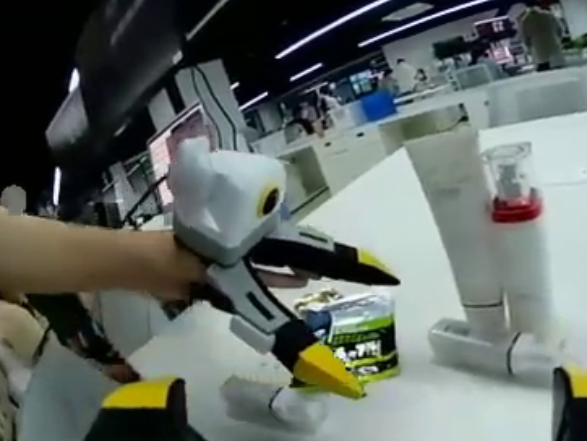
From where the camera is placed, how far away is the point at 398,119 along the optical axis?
261.3cm

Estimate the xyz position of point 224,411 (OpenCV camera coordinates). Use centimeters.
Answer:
(-8.7, 20.9, 33.4)

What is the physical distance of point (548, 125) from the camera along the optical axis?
0.76 meters

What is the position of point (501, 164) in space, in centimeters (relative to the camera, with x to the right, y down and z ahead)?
(14.0, -4.0, 19.9)

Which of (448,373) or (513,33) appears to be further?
(513,33)

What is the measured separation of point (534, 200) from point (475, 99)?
2325 mm

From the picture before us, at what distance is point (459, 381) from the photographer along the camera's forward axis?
0.23 m

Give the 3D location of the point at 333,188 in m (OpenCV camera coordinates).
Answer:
(0.383, -0.309, 3.300)

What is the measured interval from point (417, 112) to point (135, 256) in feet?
8.78

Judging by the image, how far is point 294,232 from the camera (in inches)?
11.29

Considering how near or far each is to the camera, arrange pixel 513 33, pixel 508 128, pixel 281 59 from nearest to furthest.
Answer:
1. pixel 508 128
2. pixel 513 33
3. pixel 281 59

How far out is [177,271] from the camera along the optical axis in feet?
0.81

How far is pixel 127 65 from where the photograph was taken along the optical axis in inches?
25.33

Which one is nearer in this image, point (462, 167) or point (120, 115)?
point (462, 167)

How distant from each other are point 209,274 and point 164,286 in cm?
4.9

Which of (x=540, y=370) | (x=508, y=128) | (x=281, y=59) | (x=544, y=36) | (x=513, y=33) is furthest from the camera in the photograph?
(x=281, y=59)

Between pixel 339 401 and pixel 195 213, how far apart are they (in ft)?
0.68

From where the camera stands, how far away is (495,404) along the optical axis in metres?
0.19

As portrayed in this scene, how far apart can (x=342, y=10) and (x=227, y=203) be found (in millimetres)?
5144

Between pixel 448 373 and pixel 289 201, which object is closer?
pixel 448 373

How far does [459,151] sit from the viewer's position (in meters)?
0.22

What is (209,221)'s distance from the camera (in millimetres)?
223

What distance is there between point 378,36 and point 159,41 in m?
5.21
